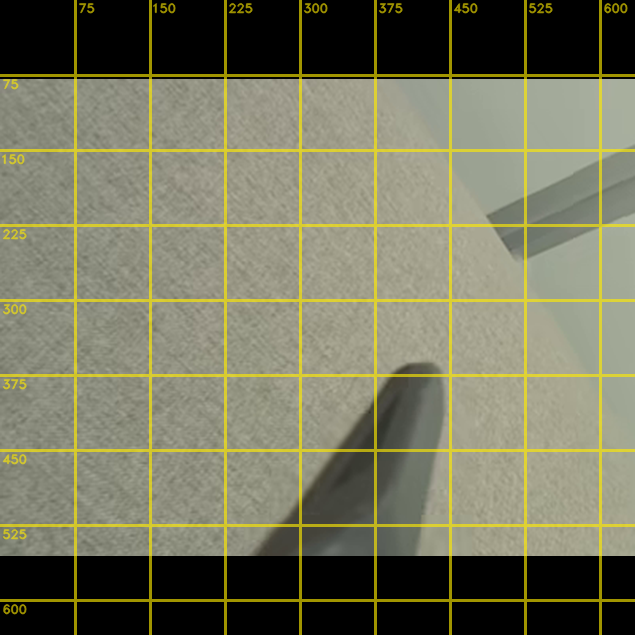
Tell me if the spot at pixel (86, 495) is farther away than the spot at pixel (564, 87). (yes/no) no
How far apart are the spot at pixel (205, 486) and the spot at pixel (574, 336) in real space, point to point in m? 0.718 m
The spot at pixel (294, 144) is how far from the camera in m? 0.317 m
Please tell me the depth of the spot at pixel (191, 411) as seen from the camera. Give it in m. 0.231 m
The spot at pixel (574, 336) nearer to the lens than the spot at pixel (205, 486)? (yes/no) no
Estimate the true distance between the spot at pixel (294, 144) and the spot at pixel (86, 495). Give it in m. 0.163 m
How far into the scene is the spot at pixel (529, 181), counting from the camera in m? 0.769 m
